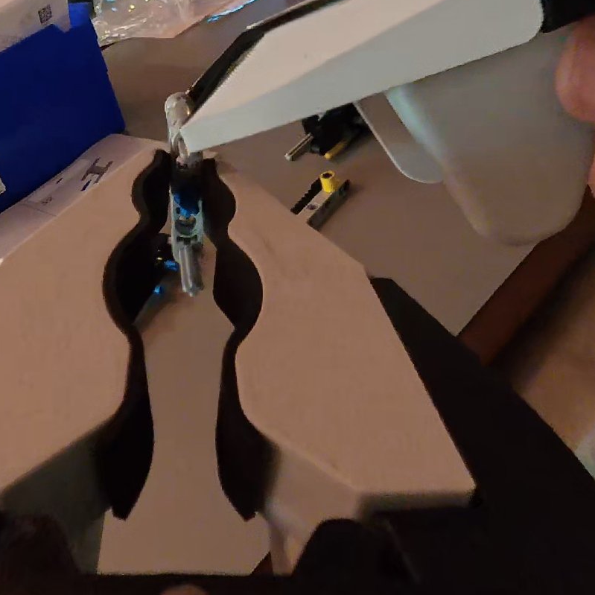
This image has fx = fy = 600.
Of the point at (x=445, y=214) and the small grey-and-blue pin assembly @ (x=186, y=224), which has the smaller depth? the small grey-and-blue pin assembly @ (x=186, y=224)
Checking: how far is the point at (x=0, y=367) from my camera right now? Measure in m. 0.075 m
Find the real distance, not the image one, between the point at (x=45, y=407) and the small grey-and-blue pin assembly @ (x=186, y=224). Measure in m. 0.071 m
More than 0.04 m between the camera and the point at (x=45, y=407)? yes
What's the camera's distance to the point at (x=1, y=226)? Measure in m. 0.381 m
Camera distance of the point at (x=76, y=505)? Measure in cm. 6.9 cm
